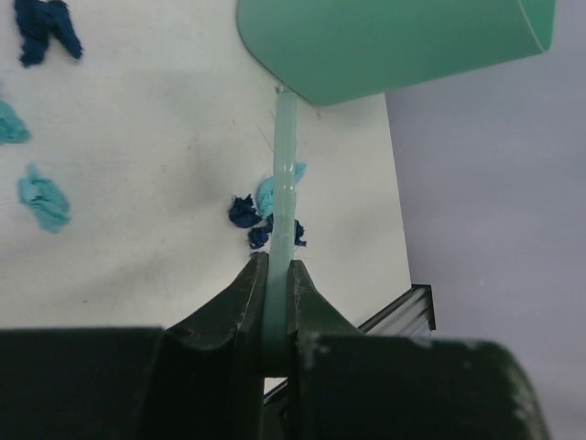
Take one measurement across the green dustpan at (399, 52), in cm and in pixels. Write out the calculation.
Physical size: about 28.3 cm
Edge pixels: (250, 52), (543, 52)
Size in pixels = 543 - 250 = 293 px
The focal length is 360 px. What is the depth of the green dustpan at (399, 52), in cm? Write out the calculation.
Distance from the camera = focal length * physical size / size in pixels = 360 * 28.3 / 293 = 34.8 cm
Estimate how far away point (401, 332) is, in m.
0.639
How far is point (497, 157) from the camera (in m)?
0.553
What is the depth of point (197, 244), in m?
0.362
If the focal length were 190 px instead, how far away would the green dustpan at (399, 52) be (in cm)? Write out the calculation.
Distance from the camera = focal length * physical size / size in pixels = 190 * 28.3 / 293 = 18.4 cm
